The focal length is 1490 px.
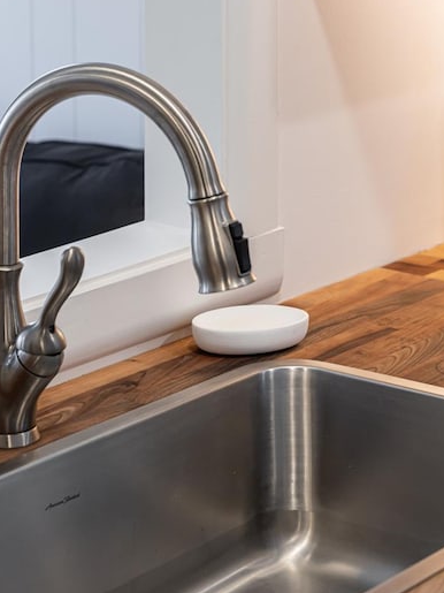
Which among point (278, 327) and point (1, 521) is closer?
point (1, 521)

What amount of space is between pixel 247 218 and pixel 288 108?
5.5 inches

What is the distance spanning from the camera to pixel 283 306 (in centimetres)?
170

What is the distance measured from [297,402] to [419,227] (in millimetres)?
508

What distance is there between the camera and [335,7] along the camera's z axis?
1795mm

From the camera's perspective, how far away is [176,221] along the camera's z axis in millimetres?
1735

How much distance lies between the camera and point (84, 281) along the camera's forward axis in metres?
1.56

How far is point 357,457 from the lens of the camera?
1552 mm

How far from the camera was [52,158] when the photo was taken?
7.94 feet

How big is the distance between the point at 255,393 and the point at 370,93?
493 mm

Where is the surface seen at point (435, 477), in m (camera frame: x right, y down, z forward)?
(0.22, 0.18, 1.51)

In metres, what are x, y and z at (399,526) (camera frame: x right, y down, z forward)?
(0.18, 0.23, 1.52)

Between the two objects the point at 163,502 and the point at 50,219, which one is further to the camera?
the point at 50,219

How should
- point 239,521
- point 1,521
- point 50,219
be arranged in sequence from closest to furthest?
point 1,521 → point 239,521 → point 50,219

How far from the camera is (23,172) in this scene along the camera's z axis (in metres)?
2.40

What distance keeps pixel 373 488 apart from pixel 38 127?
1417mm

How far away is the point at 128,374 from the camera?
157 centimetres

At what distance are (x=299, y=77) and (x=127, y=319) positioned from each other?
1.24 feet

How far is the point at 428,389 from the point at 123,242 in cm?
40

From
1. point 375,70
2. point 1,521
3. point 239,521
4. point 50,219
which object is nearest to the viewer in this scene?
point 1,521

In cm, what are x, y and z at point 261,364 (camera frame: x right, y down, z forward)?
(4, 7, 158)

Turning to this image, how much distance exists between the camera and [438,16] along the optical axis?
196cm

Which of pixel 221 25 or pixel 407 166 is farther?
pixel 407 166
